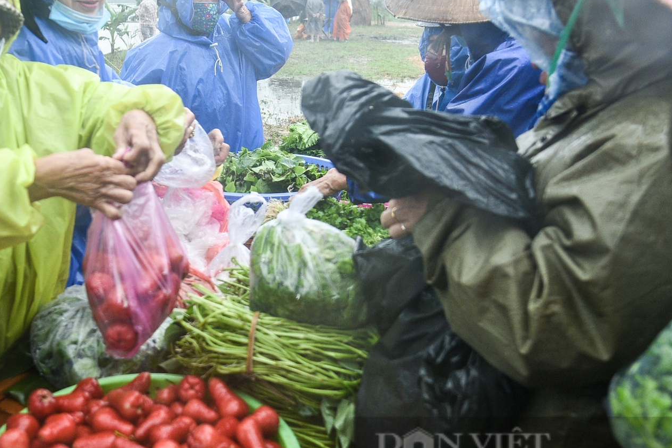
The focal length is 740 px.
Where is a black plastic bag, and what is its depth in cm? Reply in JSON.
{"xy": [416, 146], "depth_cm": 93.7}
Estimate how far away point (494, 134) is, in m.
0.97
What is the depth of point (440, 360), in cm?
101.1
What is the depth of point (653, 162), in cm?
83.9
